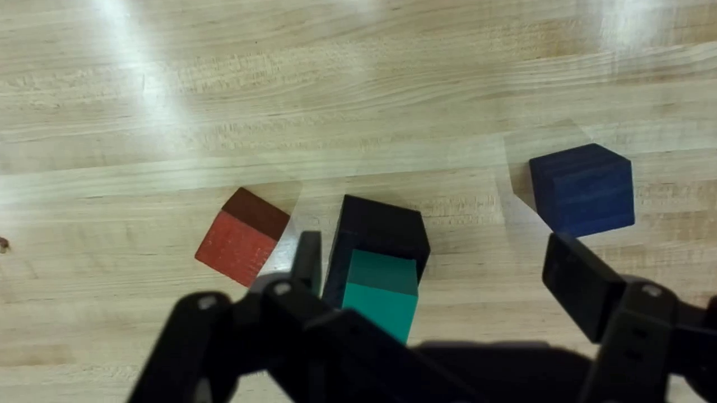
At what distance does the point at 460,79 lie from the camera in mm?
308

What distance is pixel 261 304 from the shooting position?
0.110 meters

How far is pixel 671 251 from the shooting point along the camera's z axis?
1.146ft

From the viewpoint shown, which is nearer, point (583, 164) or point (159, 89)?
point (583, 164)

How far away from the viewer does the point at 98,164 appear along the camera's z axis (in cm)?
35.0

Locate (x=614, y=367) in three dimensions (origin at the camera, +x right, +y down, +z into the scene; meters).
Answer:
(0.049, 0.032, 0.078)

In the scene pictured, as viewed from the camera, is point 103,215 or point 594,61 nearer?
point 594,61

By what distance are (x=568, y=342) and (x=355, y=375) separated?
0.382 m

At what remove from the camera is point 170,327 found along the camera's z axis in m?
0.095

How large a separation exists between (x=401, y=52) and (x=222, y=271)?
0.217 m

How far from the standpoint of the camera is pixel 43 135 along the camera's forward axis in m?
0.342

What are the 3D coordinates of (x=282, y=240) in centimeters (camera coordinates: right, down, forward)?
(-6.9, 3.5, 36.8)

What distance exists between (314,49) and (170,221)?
0.198 meters

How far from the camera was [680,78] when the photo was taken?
300 mm

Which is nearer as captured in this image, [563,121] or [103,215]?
[563,121]

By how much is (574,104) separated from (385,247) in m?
0.181

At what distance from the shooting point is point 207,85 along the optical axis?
31.9cm
